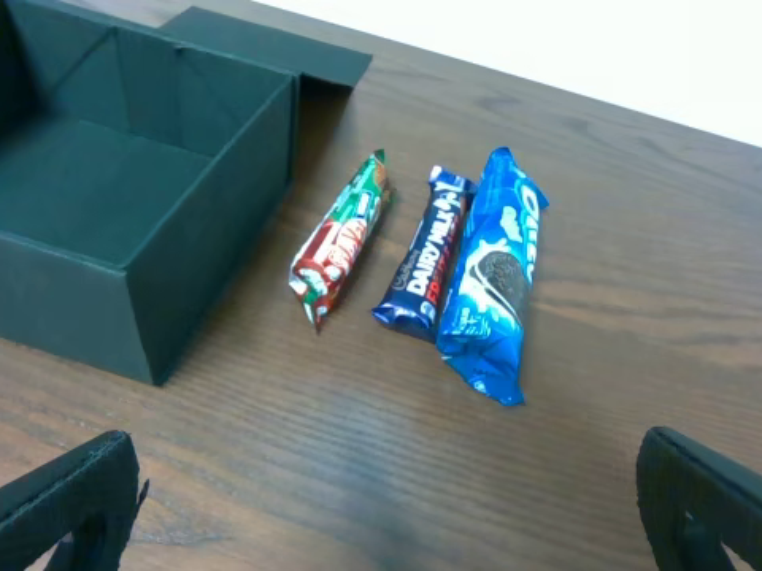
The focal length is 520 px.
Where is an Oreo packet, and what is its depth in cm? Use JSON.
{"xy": [481, 333], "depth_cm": 24.7}
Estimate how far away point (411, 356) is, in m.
0.28
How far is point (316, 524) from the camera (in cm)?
21.4
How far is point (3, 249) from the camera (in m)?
0.20
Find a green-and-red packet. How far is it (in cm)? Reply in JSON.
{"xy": [329, 252], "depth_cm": 28.6}
